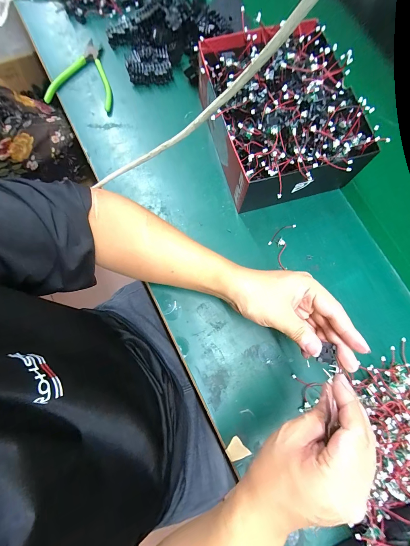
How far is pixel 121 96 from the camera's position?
1.469ft

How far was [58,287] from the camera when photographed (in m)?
0.307

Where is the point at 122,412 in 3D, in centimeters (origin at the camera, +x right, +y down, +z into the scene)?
(-9.9, 16.7, 30.5)

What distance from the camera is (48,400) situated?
0.710 ft

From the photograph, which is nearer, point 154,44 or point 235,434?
point 235,434

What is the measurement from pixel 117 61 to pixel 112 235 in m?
0.364

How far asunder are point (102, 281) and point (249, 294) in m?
0.418

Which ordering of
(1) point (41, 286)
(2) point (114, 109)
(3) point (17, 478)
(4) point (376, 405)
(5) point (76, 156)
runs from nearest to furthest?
(3) point (17, 478) < (1) point (41, 286) < (4) point (376, 405) < (2) point (114, 109) < (5) point (76, 156)

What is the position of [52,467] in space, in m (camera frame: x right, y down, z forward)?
(-0.127, 0.162, 0.212)

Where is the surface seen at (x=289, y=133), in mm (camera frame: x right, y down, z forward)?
(102, -169, 307)

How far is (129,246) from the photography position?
0.306 m

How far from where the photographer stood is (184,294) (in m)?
0.382

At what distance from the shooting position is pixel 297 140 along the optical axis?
0.315 meters

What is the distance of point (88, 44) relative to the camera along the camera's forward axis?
0.448 meters

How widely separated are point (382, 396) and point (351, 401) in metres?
0.153

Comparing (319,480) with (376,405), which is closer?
(319,480)

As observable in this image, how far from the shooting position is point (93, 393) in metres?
0.272

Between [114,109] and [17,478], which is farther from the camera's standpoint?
[114,109]

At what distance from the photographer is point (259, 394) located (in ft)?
1.147

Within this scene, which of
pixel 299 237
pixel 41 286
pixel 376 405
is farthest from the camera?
pixel 299 237

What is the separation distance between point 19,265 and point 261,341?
1.004 ft

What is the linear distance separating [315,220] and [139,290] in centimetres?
37.9

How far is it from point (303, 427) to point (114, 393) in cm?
21.4
